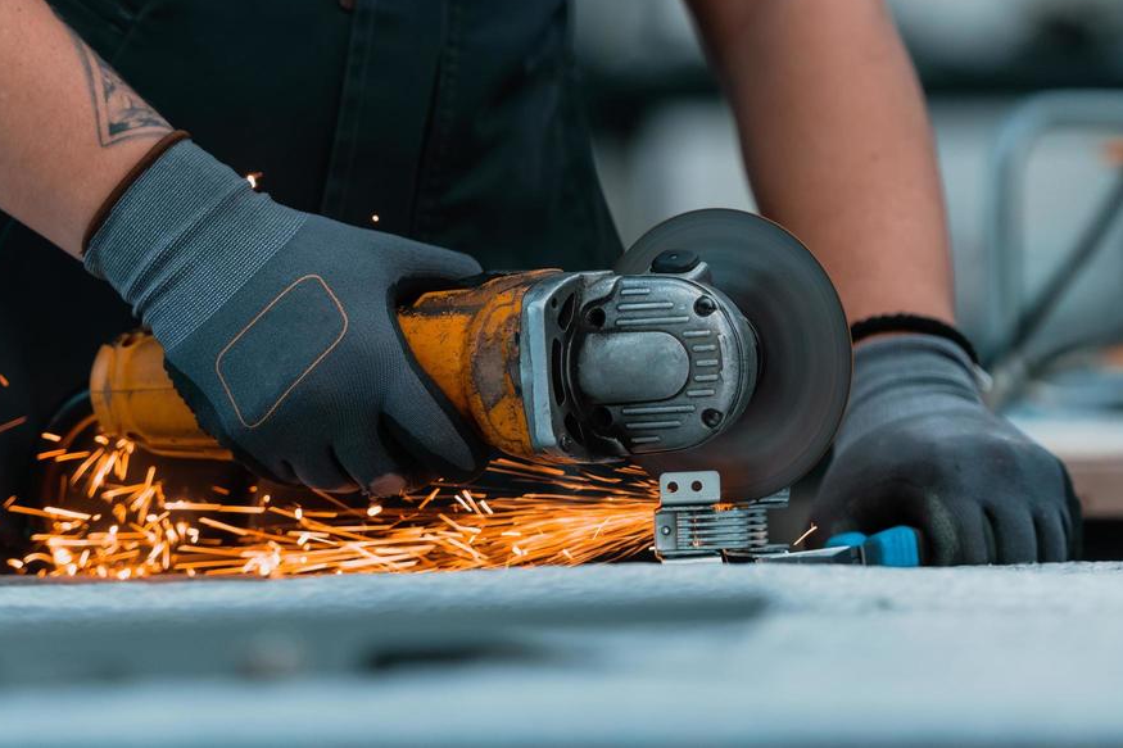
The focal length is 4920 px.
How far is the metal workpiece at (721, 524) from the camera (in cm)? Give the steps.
Edges: (657, 508), (787, 504)
True span: about 5.1 cm
Apparent span = sqrt((787 - 657)^2 + (508 - 504)^2) = 130 px
Distance = focal length * true span / apparent span = 4920 * 5.1 / 130 = 193.0 cm
